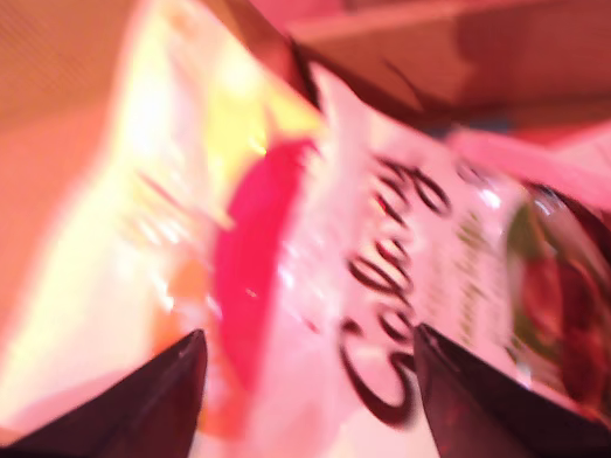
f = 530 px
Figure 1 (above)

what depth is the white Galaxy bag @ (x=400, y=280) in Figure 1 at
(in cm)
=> 14 cm
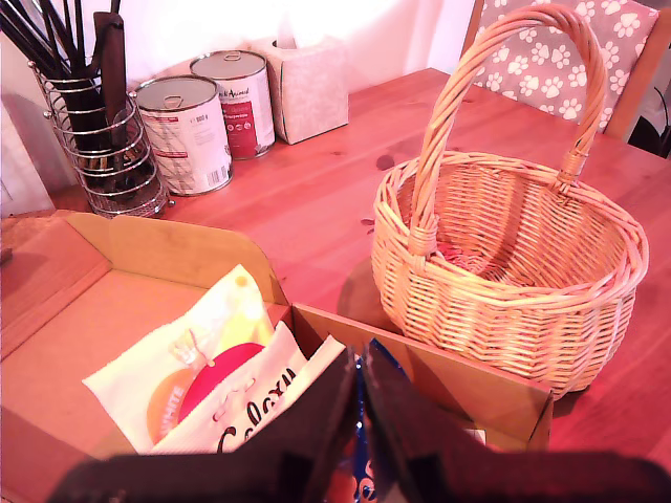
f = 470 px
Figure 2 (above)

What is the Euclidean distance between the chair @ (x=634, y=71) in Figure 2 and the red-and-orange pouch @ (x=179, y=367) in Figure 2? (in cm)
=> 71 cm
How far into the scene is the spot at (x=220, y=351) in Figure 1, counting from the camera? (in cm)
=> 13 cm
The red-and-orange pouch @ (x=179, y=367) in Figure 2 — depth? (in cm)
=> 27 cm
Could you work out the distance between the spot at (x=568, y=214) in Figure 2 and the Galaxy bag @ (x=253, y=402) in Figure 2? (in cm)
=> 30 cm
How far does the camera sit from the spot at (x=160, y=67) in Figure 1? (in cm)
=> 14 cm
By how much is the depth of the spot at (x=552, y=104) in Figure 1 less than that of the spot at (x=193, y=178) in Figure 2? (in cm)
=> 34 cm
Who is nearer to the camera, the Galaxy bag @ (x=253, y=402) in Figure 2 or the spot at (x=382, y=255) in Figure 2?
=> the Galaxy bag @ (x=253, y=402) in Figure 2
